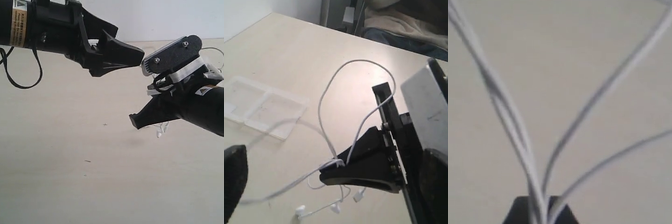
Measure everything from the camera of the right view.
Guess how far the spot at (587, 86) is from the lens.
The distance from the camera to the spot at (587, 86) is 38.7 centimeters.

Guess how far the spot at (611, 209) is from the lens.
The distance from the camera to the spot at (611, 209) is 30.6 centimeters.

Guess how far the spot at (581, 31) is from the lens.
The distance from the camera to the spot at (581, 31) is 44.1 centimeters.

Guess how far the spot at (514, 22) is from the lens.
The distance from the camera to the spot at (514, 22) is 42.8 centimeters.

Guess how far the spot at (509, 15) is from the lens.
The distance from the camera to the spot at (509, 15) is 43.3 centimeters.

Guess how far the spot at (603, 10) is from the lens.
The distance from the camera to the spot at (603, 10) is 47.7 centimeters.

